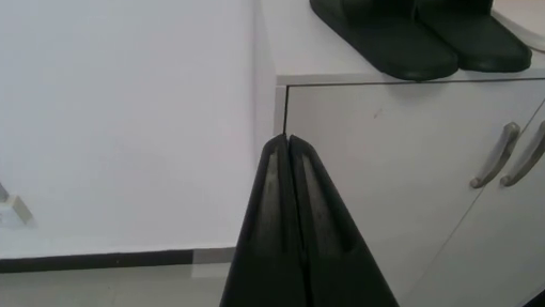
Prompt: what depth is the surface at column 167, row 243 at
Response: About 68.8 cm.

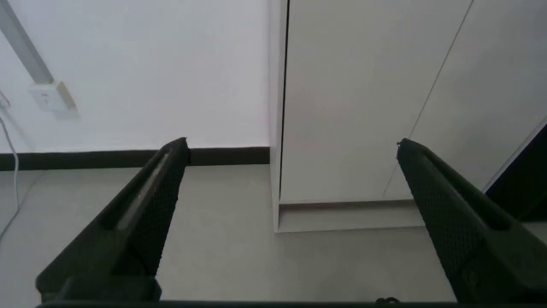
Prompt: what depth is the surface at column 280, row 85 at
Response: About 34.0 cm.

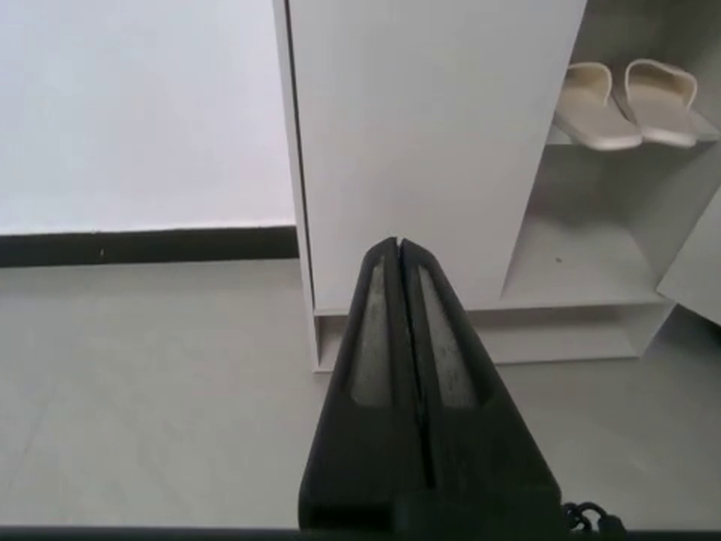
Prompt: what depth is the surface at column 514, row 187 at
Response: About 40.9 cm.

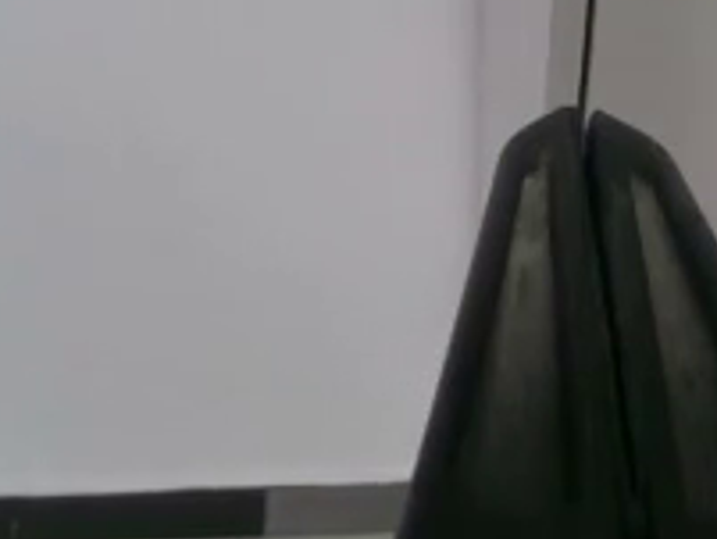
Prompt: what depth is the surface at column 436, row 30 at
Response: About 48.7 cm.

